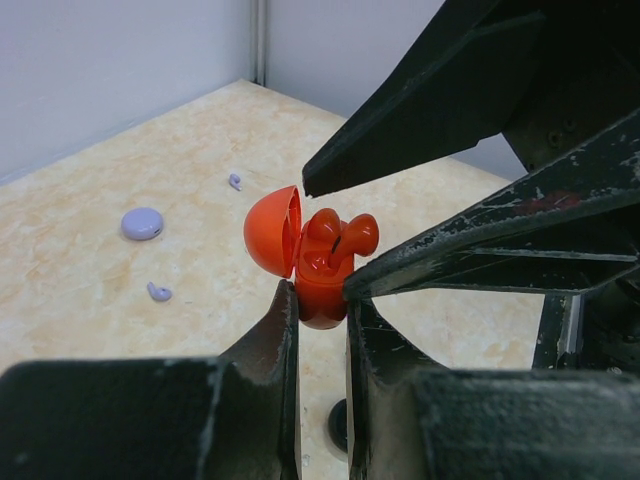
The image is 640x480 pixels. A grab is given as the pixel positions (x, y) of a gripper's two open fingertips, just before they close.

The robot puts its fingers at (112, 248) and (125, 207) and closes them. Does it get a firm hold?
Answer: No

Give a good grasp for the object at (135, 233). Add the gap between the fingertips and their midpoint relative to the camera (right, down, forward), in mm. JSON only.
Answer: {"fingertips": [[114, 234], [172, 222]], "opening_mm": 70, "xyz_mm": [-234, -16, 502]}

